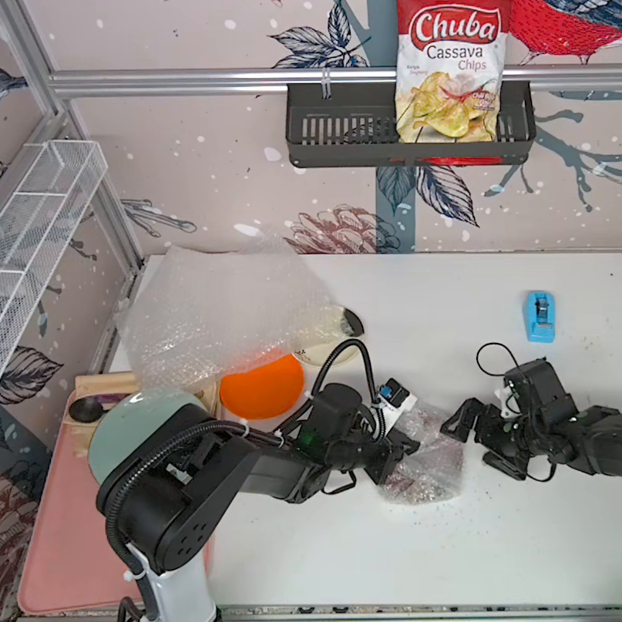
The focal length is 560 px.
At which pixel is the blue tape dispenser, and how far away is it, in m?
(542, 312), 1.080 m
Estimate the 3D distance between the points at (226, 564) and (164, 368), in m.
0.349
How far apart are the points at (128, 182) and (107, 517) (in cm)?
81.7
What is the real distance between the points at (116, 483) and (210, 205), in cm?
76.7
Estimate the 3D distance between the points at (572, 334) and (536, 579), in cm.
46.2
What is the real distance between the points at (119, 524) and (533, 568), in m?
0.613
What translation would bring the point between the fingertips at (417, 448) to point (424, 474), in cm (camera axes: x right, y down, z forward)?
0.6, 2.5, -5.8
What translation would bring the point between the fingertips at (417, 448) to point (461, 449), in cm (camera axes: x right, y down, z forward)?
7.3, 0.5, 1.1
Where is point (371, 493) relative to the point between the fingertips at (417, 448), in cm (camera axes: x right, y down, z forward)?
-7.5, 6.9, -1.6
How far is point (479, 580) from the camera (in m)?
0.823
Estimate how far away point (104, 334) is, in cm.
116.6
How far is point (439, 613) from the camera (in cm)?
80.3
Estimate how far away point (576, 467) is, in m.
0.685
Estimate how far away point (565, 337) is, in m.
1.091
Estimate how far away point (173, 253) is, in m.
1.115
